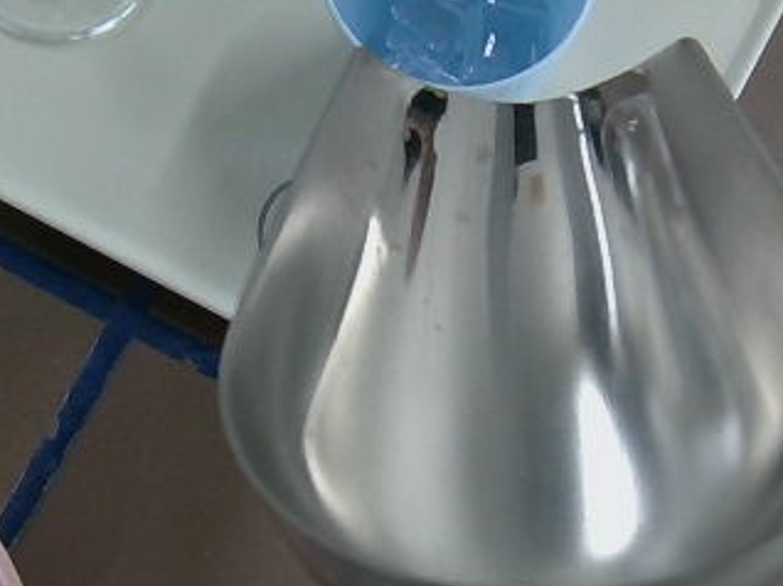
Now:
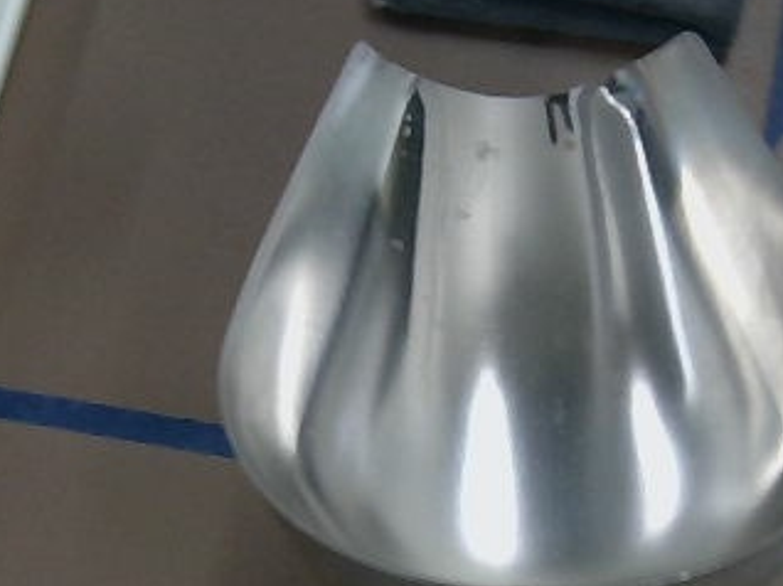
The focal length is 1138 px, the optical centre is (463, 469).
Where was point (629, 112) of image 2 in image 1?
moved
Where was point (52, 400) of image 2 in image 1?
hidden
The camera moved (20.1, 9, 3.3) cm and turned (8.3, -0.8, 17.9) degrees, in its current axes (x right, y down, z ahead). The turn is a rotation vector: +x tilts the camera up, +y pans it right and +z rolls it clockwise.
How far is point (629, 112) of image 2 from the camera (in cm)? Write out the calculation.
Match in image 1: it moved, so can't triangulate
Depth by eye ≈ 18.9 cm
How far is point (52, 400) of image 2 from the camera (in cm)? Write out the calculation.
Match in image 1: hidden, so can't triangulate
Depth by eye ≈ 34.9 cm
